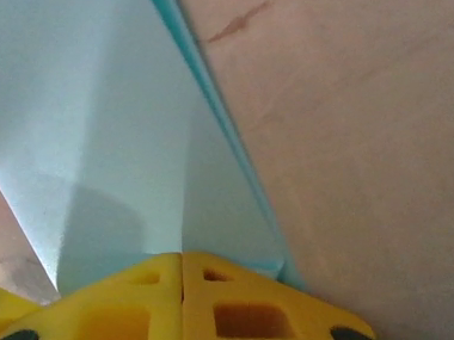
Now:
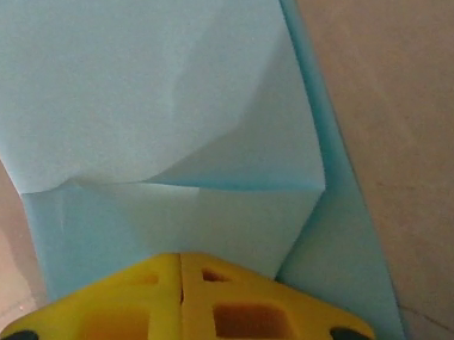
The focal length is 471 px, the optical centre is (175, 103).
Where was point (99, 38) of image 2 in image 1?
[97, 115]
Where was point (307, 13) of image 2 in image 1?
[263, 159]
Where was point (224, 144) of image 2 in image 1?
[190, 228]
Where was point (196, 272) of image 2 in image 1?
on the gripper
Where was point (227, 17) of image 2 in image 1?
[202, 140]
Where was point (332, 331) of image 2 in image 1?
on the gripper
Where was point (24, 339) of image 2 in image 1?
on the gripper
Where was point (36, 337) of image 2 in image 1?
on the gripper
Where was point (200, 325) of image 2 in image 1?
on the gripper
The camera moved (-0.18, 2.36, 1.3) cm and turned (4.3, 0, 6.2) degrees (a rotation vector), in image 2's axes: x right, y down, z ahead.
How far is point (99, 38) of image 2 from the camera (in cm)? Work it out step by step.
Same point in image 1: (97, 115)
Lens distortion: small
Without the rotation = (97, 115) rotated by (-4.3, 0, -6.2) degrees = (100, 159)
Disparity in y = 159 − 38 = 121 px
Pixels from centre = 159 − 103 = 56 px
Depth = (focal length × move down − pixels from centre × move ahead) ÷ disparity = (471 × 2.36 − 56 × 1.3) ÷ 121 = (1111.56 − 72.8) ÷ 121 = 1038.76 ÷ 121 = 8.6 cm
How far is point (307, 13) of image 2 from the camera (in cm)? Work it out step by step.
Same point in image 1: (263, 159)
Lens distortion: small
Without the rotation = (263, 159) rotated by (-4.3, 0, -6.2) degrees = (271, 185)
Disparity in y = 185 − 13 = 172 px
Pixels from centre = 185 − 103 = 82 px
Depth = (focal length × move down − pixels from centre × move ahead) ÷ disparity = (471 × 2.36 − 82 × 1.3) ÷ 172 = (1111.56 − 106.6) ÷ 172 = 1004.96 ÷ 172 = 5.8 cm
